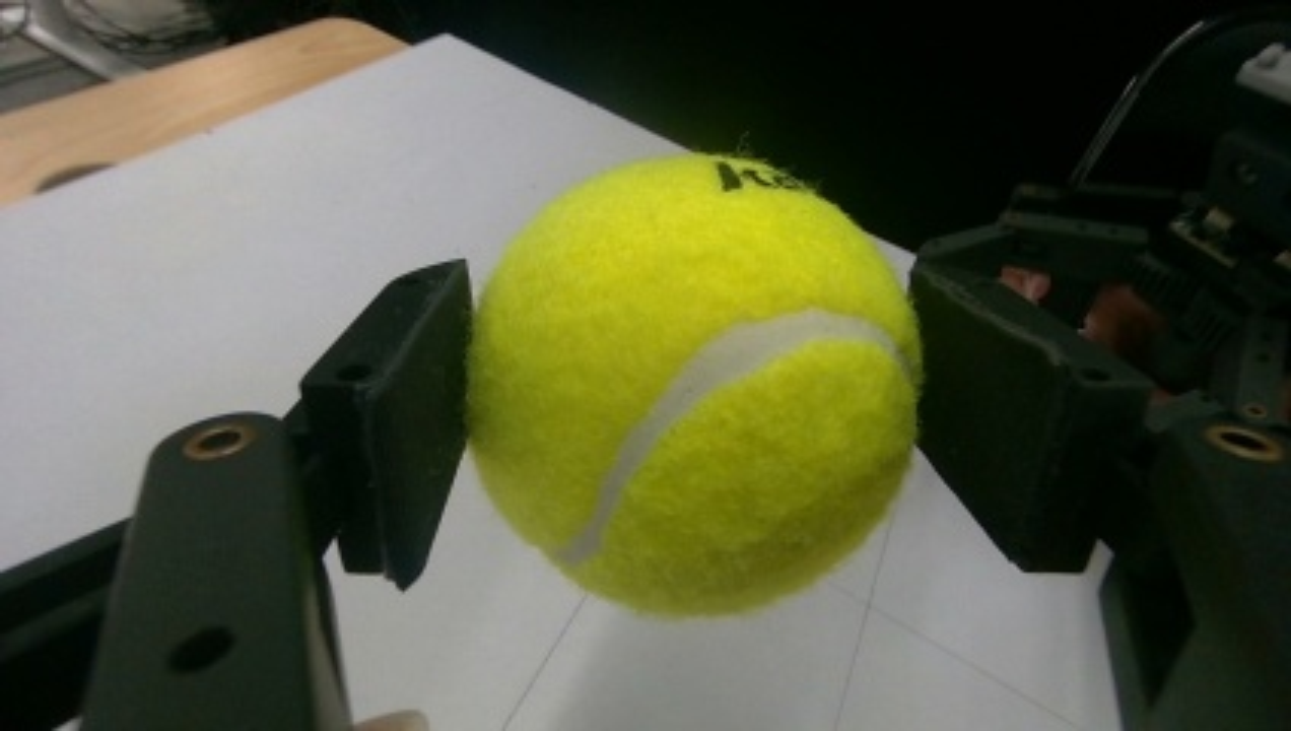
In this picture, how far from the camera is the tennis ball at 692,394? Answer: From where the picture was taken, the tennis ball at 692,394 is about 6.5 centimeters away.
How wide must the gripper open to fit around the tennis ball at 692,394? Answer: To fit around the tennis ball at 692,394, the fingers should spread 5.4 centimeters.
